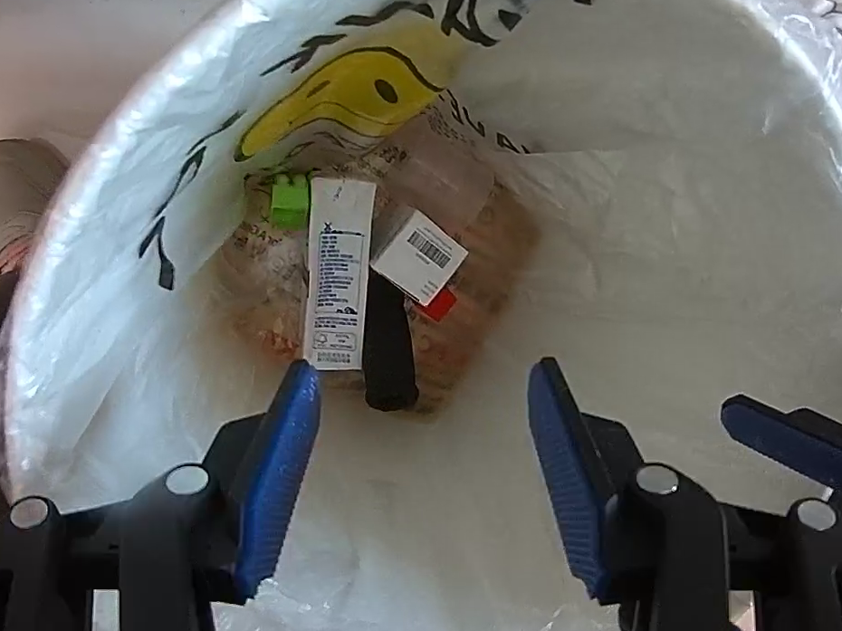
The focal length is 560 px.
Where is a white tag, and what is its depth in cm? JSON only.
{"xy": [338, 290], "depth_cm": 32.4}
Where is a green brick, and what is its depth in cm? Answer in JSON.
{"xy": [292, 204], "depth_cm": 31.2}
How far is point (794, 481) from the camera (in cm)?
16.2
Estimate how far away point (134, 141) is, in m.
0.078
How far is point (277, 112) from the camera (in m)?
0.184
